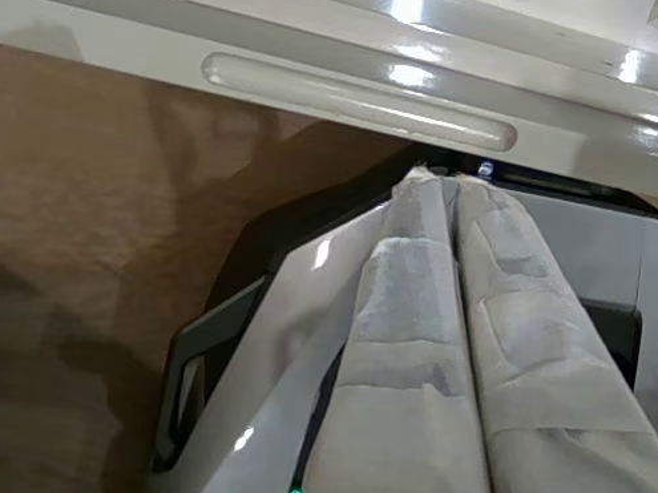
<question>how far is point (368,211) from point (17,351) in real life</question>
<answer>51.1 centimeters.</answer>
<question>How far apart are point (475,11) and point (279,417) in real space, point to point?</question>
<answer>43.0 centimeters.</answer>
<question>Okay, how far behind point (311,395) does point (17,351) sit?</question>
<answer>22.4 centimeters.</answer>
